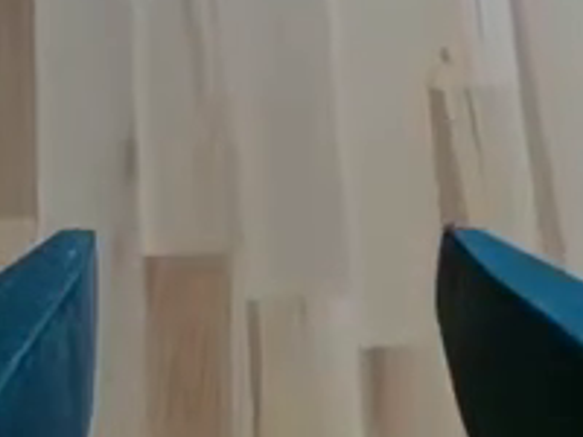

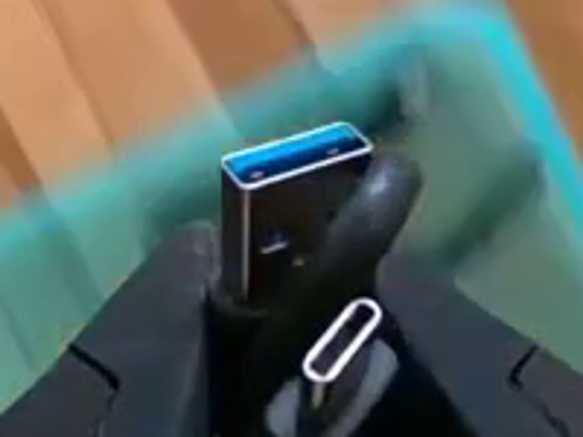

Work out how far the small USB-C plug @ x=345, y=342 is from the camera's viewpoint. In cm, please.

I'd say 8.4 centimetres.

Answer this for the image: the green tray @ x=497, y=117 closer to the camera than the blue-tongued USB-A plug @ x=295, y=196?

No.

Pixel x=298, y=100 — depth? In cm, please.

About 38.5 centimetres from the camera.

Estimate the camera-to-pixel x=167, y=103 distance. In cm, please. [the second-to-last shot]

42.5 centimetres from the camera.

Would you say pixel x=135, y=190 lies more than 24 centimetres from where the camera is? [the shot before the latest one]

Yes.

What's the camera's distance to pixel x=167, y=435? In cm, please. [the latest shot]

Approximately 6.3 centimetres.

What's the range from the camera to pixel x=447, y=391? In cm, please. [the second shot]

The depth is 7.1 centimetres.

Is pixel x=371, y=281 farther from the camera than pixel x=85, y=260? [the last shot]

No.

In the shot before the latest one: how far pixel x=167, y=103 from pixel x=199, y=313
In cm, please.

roughly 9.5 centimetres

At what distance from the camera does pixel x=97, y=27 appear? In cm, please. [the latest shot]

About 39.3 centimetres.

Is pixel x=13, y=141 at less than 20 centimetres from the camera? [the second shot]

No.

